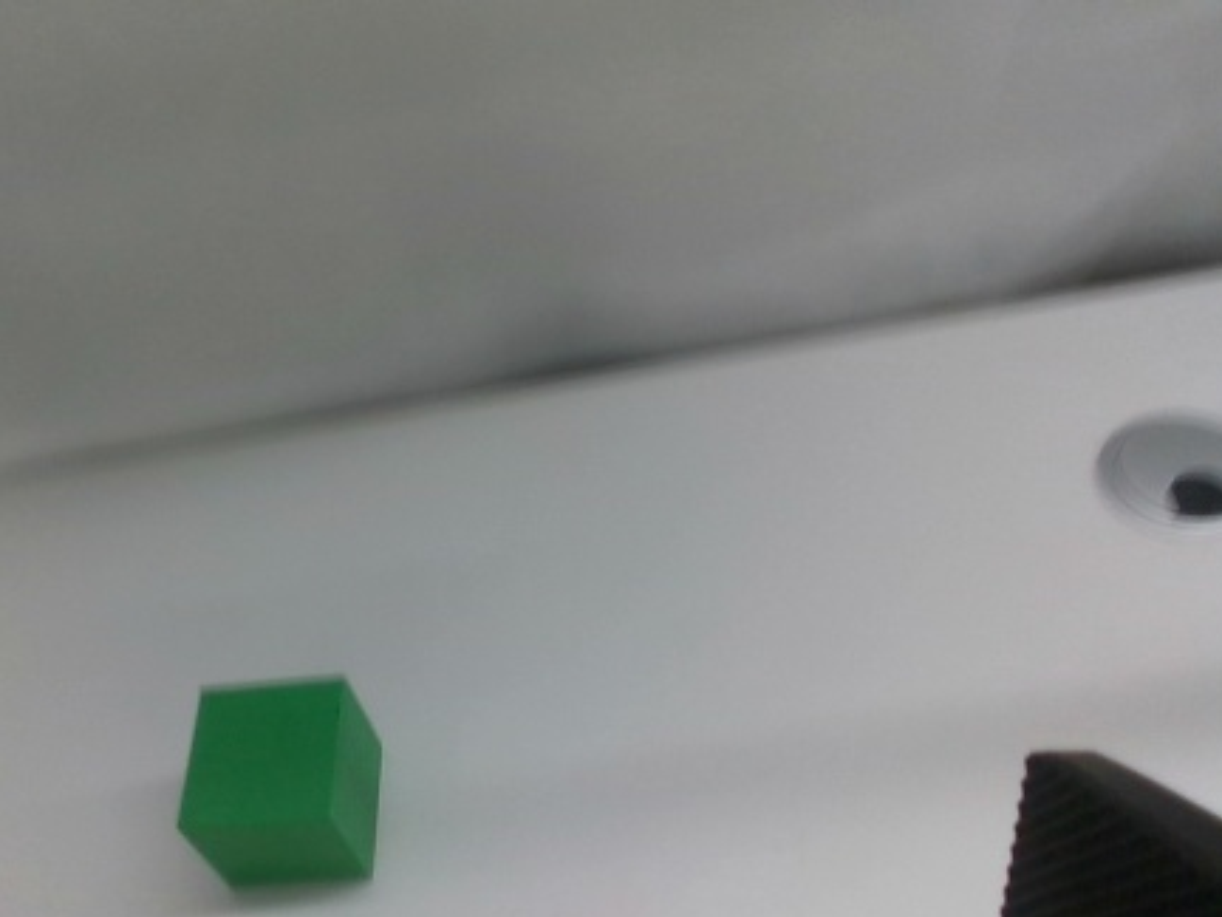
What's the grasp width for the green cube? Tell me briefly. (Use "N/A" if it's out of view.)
Around 6.8 centimeters across.
